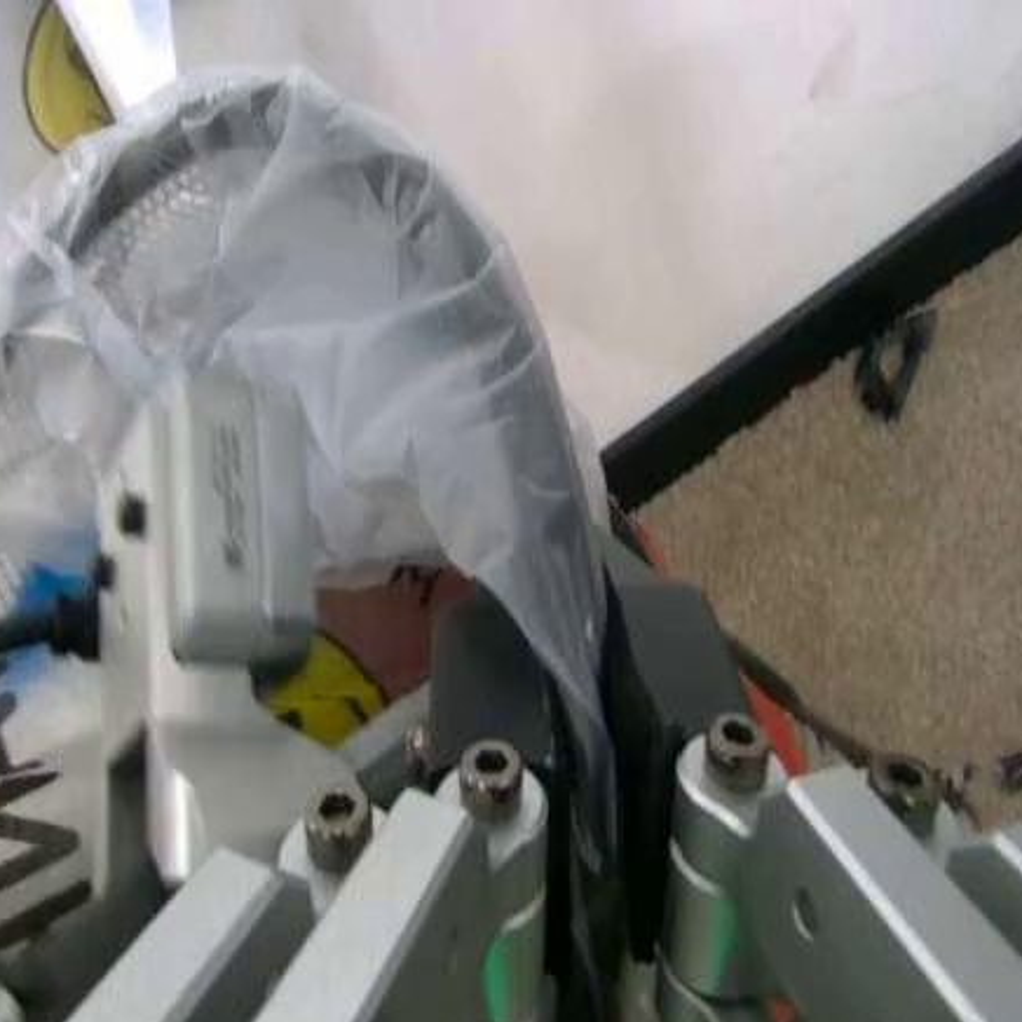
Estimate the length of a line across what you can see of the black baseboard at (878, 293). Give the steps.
True span: about 4.5 cm
Endpoints: (856, 263), (896, 316)
Span in the image = sqrt((896 - 856)^2 + (316 - 263)^2) = 66 px
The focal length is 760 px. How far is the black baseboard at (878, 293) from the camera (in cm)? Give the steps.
Distance from the camera = focal length * true span / span in the image = 760 * 4.5 / 66 = 51.8 cm
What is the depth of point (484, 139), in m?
0.42
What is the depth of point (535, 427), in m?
0.11
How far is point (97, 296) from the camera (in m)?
0.15
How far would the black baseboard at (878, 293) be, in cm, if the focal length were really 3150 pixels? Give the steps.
Distance from the camera = focal length * true span / span in the image = 3150 * 4.5 / 66 = 214.8 cm
